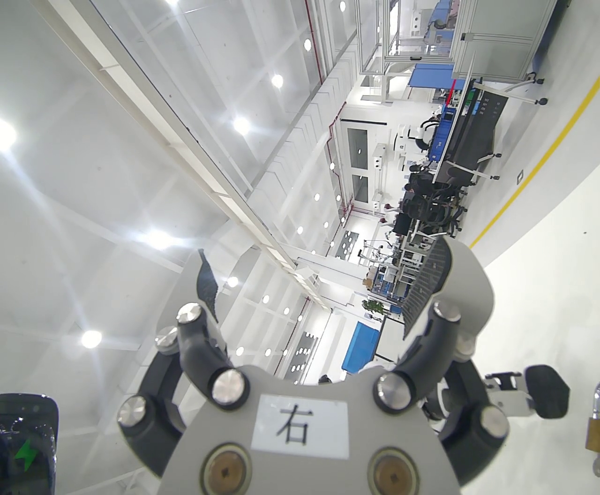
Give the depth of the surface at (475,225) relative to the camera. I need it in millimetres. 3385 millimetres
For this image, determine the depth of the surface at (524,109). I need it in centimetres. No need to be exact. 249 centimetres
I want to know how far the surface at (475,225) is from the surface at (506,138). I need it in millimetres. 1254 millimetres
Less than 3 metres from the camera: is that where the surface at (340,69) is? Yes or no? no
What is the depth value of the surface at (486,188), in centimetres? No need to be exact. 331 centimetres
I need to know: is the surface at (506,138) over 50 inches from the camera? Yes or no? yes
